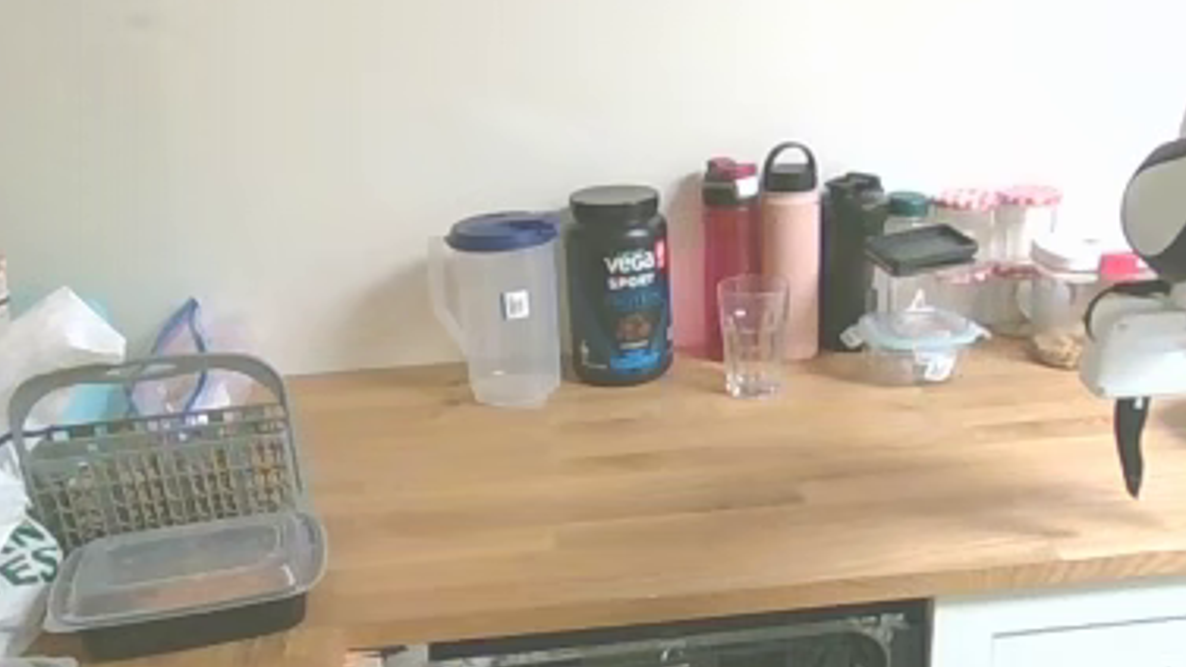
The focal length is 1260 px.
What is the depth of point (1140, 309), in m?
1.020
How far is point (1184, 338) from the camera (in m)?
1.028
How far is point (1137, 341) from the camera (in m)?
1.026
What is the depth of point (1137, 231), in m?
0.899
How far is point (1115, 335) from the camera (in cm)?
101.9
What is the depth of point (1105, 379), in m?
1.033
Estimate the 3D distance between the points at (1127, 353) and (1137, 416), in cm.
6.2
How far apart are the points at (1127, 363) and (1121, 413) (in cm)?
5.7
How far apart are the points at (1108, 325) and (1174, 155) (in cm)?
18.3
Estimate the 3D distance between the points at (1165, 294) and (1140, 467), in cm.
15.3
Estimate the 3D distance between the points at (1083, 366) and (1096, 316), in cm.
4.4
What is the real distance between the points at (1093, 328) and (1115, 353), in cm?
2.7
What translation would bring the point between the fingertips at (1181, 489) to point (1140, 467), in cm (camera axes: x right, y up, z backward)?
-4.5, 2.0, 2.3
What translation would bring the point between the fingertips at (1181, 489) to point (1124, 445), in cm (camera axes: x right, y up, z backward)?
-5.7, 3.9, 2.0
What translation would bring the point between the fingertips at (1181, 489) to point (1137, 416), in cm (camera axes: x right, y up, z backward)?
-5.6, 6.3, 4.1
